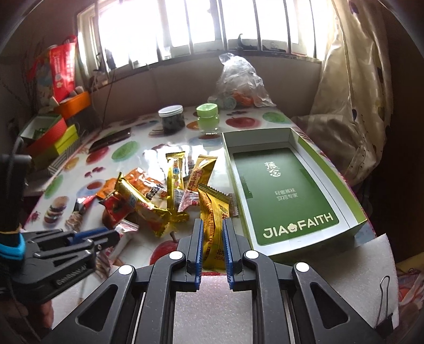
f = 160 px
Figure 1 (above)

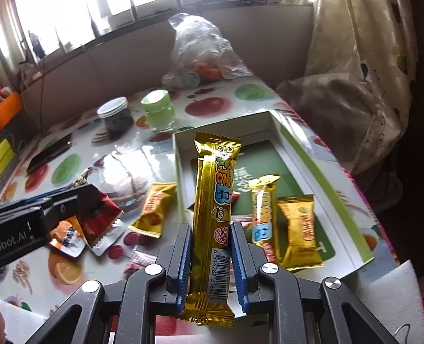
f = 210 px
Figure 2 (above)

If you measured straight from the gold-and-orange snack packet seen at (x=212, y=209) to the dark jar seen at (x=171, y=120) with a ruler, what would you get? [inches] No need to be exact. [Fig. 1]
14 inches
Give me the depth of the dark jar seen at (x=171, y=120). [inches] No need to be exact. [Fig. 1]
17 inches
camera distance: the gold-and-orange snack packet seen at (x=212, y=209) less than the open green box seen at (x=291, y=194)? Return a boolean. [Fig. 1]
true
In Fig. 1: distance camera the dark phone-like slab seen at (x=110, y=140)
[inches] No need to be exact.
18 inches
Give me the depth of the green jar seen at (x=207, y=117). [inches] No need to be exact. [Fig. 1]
15 inches
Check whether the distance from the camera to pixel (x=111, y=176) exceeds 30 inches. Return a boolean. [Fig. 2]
false
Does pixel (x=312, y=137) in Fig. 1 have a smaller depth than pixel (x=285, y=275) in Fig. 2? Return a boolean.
false
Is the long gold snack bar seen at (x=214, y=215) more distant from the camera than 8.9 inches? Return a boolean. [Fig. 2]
false
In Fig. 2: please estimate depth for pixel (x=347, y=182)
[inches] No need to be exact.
9 inches
